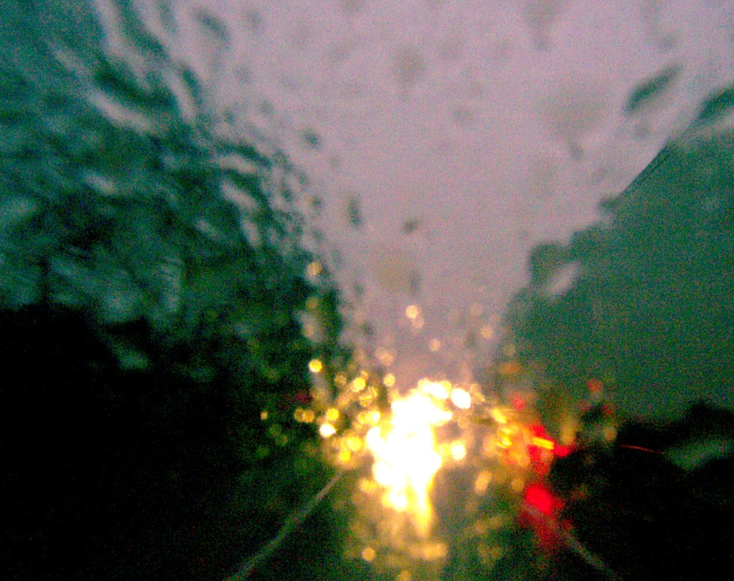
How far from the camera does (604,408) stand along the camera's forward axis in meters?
6.83

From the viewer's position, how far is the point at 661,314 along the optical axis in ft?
18.0

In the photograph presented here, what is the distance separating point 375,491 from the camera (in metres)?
10.6

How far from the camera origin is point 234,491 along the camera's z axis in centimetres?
1268

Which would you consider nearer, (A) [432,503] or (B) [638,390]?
(B) [638,390]

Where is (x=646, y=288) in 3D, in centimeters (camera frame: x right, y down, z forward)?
(290, -2, 587)

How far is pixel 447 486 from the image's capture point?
11.1 m

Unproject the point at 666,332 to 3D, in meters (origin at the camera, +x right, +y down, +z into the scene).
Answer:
(2.84, 0.38, 5.25)

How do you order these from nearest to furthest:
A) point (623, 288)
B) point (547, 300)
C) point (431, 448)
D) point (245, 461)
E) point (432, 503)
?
point (623, 288)
point (432, 503)
point (547, 300)
point (245, 461)
point (431, 448)

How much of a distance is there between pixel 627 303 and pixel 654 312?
82cm

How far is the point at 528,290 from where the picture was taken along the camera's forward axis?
1168cm

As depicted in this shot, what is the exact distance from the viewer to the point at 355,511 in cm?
863

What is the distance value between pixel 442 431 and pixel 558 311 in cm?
2291

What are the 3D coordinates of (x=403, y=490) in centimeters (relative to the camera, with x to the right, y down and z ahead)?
(72, 381, 1049)

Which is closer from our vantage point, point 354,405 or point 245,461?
point 245,461

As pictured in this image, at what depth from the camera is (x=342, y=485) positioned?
11.5m

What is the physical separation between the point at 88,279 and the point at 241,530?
11693 millimetres

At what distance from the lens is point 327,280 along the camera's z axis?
157 ft

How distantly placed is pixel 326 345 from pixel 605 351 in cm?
4132

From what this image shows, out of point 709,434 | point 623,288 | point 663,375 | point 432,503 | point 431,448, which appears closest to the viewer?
point 709,434

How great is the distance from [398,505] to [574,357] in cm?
376

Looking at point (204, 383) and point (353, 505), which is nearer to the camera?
point (353, 505)

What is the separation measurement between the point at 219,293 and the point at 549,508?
17.7 meters
